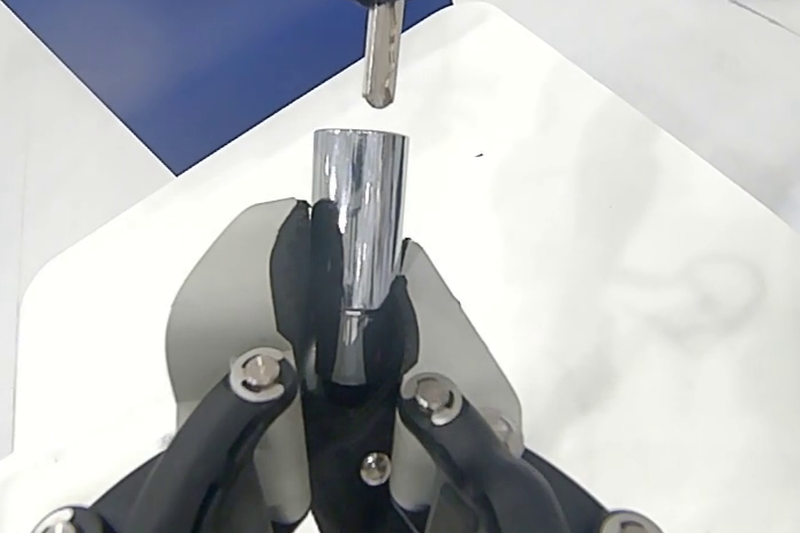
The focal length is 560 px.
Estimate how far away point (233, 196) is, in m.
0.56
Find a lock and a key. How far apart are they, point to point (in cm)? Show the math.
Lock: pixel (357, 196), depth ≈ 11.7 cm
Key: pixel (382, 61), depth ≈ 10.9 cm
Difference in the image plane ≈ 2.6 cm
Depth difference = 11.7 − 10.9 = 0.8 cm
Straight-line distance = √(difference in the image plane² + depth difference²) = √(2.6² + 0.8²) = 2.7 cm
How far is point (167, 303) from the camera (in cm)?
51.1
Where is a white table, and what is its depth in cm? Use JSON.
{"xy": [686, 391], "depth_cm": 30.2}
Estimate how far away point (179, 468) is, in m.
0.08
